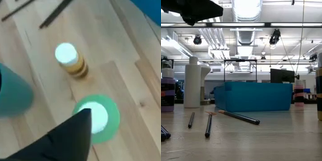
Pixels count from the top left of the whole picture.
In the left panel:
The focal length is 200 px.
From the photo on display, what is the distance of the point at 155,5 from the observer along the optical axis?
0.303 meters

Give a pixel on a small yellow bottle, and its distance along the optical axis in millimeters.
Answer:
(68, 57), 263 millimeters

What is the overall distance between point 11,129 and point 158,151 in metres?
0.247

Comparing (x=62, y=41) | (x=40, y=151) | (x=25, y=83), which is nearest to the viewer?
(x=40, y=151)

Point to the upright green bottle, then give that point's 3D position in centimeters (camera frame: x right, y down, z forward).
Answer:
(96, 117), at (1.5, 3.3, 17.8)

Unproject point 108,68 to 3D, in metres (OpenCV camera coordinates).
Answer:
(0.049, -0.021, 0.351)

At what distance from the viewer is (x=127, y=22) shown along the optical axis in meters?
0.362

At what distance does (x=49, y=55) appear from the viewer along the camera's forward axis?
0.377 meters

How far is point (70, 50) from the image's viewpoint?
264 millimetres

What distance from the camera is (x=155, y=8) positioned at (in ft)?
1.019

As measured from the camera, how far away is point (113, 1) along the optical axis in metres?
0.375

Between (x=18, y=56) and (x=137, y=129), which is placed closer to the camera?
(x=137, y=129)

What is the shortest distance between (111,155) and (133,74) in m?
0.140

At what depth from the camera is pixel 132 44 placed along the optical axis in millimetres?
352

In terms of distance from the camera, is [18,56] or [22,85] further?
[18,56]

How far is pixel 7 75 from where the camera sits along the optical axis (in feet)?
0.882

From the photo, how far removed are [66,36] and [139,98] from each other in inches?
6.80

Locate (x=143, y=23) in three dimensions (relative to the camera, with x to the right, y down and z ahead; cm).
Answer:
(11.5, -10.5, 35.6)

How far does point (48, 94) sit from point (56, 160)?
30.6cm
